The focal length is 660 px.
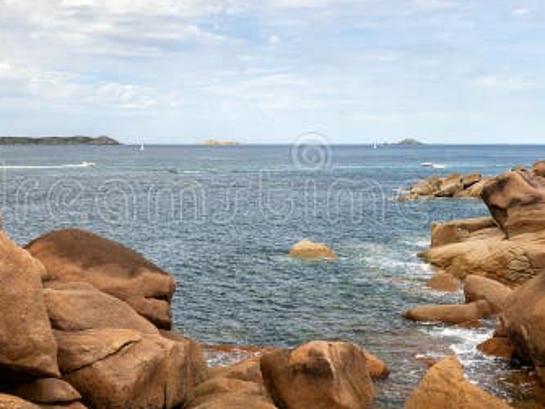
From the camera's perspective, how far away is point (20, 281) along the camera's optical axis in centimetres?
955

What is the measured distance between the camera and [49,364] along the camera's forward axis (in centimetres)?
935

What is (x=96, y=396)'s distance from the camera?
33.5 feet

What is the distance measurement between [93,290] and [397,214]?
183 feet

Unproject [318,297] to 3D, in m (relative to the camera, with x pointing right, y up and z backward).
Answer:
(1.99, -4.28, -30.91)

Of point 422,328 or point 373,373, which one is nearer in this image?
point 373,373

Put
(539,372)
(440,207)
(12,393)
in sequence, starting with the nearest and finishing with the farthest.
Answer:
(12,393), (539,372), (440,207)

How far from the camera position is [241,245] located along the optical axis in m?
44.9

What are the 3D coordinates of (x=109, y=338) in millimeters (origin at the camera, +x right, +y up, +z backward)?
(-2802, -2275, -11073)

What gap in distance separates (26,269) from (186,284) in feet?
76.2

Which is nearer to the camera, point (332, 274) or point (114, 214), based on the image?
point (332, 274)

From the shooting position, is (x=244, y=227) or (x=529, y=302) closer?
(x=529, y=302)

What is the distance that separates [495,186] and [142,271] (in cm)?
2950

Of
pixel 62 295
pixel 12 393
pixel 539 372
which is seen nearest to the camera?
pixel 12 393

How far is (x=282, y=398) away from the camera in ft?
45.4

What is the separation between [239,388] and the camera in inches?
554

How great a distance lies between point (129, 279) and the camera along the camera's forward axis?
17.1 m

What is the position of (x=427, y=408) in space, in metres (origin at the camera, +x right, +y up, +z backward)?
(3.13, -4.19, -14.13)

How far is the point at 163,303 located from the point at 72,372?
7.25 m

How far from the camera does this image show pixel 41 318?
9.57 m

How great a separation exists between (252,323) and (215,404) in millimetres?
14470

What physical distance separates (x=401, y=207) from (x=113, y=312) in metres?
62.8

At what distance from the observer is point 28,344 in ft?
29.9
